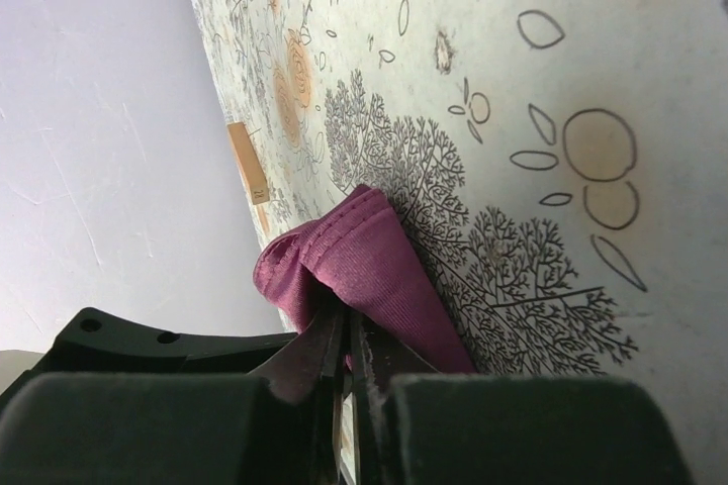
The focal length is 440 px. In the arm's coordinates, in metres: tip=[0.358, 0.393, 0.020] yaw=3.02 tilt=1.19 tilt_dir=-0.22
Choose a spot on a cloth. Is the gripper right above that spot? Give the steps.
Cloth: pixel (345, 252)
Spot straight below the gripper: (384, 289)
Gap right in the picture: about 0.013 m, ignoring height (the point only appears left of the landing spot because of the viewpoint)
Gap up in the picture: about 0.038 m
Picture right, in the arm's axes = (cos(yaw), sin(yaw)) = (cos(3.02), sin(3.02)) = (-0.993, 0.121)
Picture up, in the arm's axes = (-sin(yaw), cos(yaw)) = (-0.121, -0.993)
Move = gap right * picture right + gap up * picture up = 0.013 * (-0.993, 0.121) + 0.038 * (-0.121, -0.993) = (-0.018, -0.036) m
Target = tip + move = (0.358, 0.393) + (-0.018, -0.036) = (0.340, 0.357) m
Length of the move = sqrt((-0.018)^2 + (-0.036)^2) = 0.040 m
Lined up (within 0.02 m)? 0.040 >= 0.02, so no
